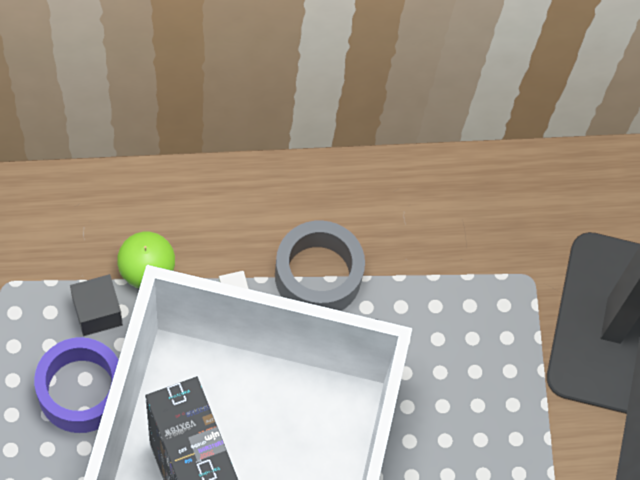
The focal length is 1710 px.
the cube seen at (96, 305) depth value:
7 feet
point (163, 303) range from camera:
6 feet
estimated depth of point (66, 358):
7 feet
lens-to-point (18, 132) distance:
8 feet
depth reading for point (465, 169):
7 feet
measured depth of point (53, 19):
7 feet
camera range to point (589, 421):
7 feet
